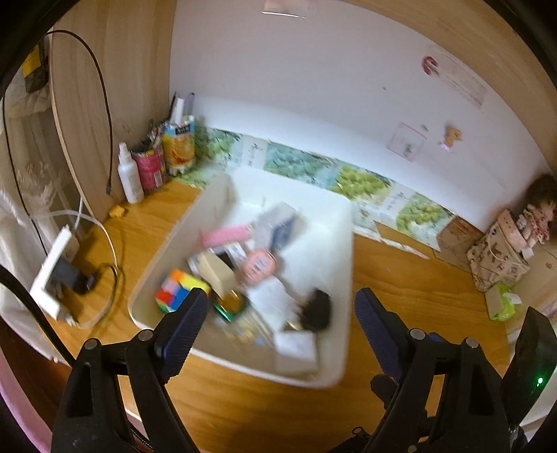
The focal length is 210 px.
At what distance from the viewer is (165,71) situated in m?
0.312

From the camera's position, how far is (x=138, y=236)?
0.326 m

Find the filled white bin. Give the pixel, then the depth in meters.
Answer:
[343, 313], 0.233 meters

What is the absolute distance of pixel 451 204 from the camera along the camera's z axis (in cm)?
37.2

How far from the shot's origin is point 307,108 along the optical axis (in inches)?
13.38

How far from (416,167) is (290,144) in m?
0.263

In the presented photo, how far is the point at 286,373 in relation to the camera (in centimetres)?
22.3

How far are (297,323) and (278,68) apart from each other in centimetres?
40.9

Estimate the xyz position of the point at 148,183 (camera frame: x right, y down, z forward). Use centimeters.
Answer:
(-26.3, -10.5, 37.1)

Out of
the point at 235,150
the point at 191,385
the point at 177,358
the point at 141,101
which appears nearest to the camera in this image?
the point at 177,358

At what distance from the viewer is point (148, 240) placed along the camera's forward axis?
12.80 inches

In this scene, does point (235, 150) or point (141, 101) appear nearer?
point (141, 101)

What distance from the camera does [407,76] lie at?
0.236m

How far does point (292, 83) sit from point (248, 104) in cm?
9.7

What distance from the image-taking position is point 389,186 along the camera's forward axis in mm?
404

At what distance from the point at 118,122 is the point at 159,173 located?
144 mm

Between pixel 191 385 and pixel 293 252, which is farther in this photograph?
pixel 293 252

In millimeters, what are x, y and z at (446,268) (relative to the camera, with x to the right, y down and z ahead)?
(440, 87, 424)
